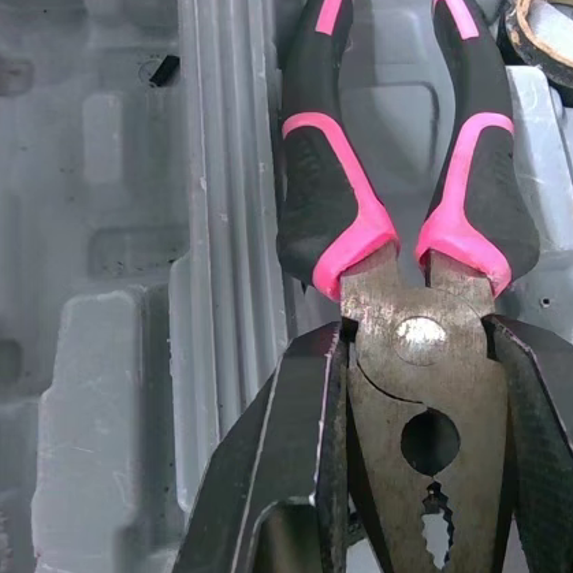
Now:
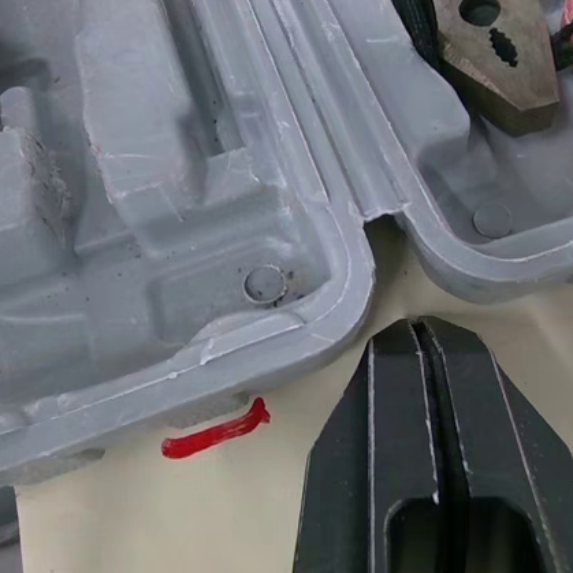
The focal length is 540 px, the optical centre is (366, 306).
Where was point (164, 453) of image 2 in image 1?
out of view
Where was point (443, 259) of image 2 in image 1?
out of view
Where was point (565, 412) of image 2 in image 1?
out of view
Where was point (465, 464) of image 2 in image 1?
on the gripper
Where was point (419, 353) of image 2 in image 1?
on the gripper
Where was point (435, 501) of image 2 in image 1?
on the gripper
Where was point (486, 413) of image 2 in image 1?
on the gripper
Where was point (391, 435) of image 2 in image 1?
on the gripper
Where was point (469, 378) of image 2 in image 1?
on the gripper
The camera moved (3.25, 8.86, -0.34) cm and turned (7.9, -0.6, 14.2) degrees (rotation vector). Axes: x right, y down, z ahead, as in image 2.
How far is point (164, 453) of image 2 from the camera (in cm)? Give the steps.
Same point in image 1: out of view, so can't triangulate
Depth ≈ 10.3 cm
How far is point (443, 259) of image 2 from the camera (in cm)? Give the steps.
Same point in image 1: out of view, so can't triangulate
Depth ≈ 8.4 cm
